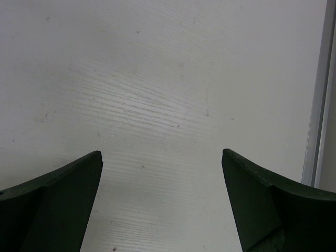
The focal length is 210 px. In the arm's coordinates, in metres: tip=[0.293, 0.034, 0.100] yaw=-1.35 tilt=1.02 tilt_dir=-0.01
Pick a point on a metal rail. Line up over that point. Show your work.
Metal rail: at (319, 94)
Going straight down, the gripper lands at: (139, 152)
Error right in the picture ≈ 0.303 m
Error up in the picture ≈ 0.091 m
Picture right, in the arm's axes = (cos(yaw), sin(yaw)) = (cos(-1.35), sin(-1.35)) = (0.219, -0.976)
Picture up, in the arm's axes = (-sin(yaw), cos(yaw)) = (0.976, 0.219)
Move = error right × picture right + error up × picture up = 0.303 × (0.219, -0.976) + 0.091 × (0.976, 0.219) = (0.155, -0.276) m
Goal = tip + move = (0.293, 0.034) + (0.155, -0.276) = (0.448, -0.242) m
Distance to move = √(0.155² + (-0.276)²) = 0.317 m
Lined up before the move (within 0.02 m)? 0.317 ≥ 0.02, so no
